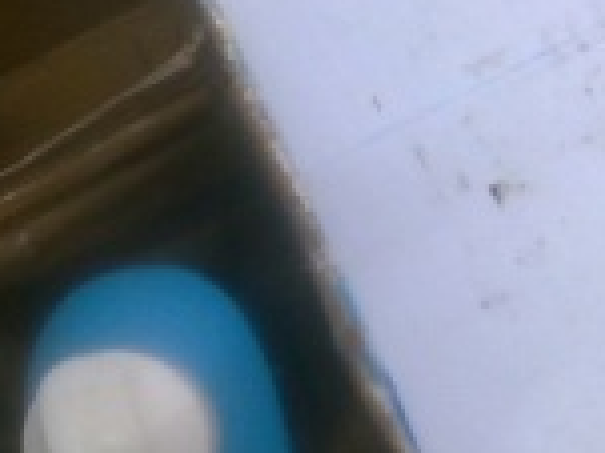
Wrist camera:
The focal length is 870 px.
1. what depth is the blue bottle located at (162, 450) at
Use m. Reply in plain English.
The z-distance from the camera to the blue bottle located at (162, 450) is 0.140m.
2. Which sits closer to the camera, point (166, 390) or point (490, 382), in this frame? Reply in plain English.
Between point (166, 390) and point (490, 382), the one closer to the camera is point (166, 390).
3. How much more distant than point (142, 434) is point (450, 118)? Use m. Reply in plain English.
Seen from the camera, point (450, 118) lies further off than point (142, 434) by about 0.206m.
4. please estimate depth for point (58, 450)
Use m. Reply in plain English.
The distance between the camera and point (58, 450) comes out to 0.136m.
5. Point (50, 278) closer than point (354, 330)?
no
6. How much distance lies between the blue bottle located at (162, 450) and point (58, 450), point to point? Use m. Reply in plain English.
As the crow flies, the blue bottle located at (162, 450) to point (58, 450) is 0.017m.
